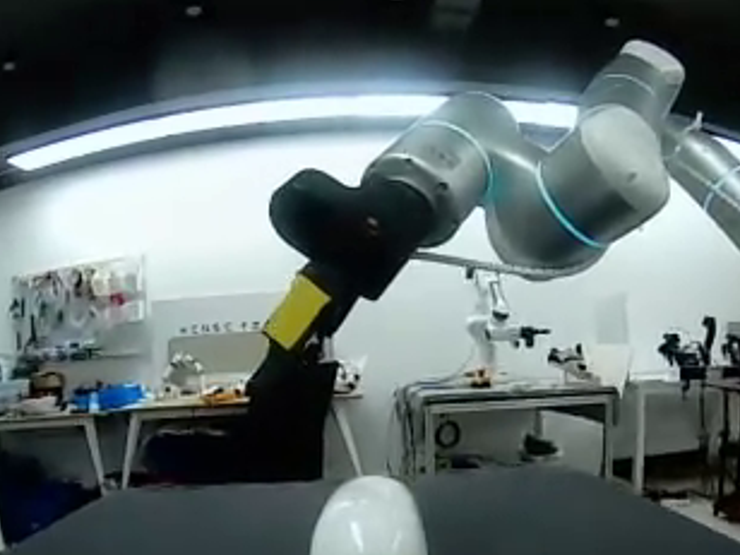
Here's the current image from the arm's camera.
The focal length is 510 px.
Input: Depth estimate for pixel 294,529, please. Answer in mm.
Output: Roughly 448 millimeters.
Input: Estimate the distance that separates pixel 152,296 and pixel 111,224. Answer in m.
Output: 0.654 meters
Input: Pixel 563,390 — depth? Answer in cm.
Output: Estimated at 218.5 centimeters.
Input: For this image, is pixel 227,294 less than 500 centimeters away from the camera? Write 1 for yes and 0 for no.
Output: 1
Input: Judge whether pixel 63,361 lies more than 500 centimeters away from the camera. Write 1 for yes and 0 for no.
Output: 0
